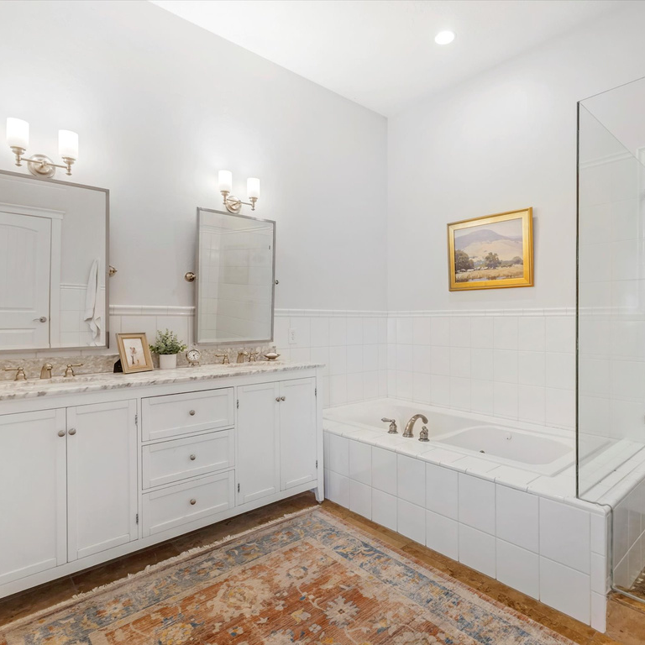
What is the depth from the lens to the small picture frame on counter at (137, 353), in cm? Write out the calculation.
Opposite edges: (132, 333), (138, 372)
Real size across the line of sight ≈ 20.6 cm
Apparent size = √((138 − 132)² + (372 − 333)²) = 39 px
Focal length ≈ 440 px
Depth = focal length × real size / apparent size = 440 × 20.6 / 39 = 232.4 cm
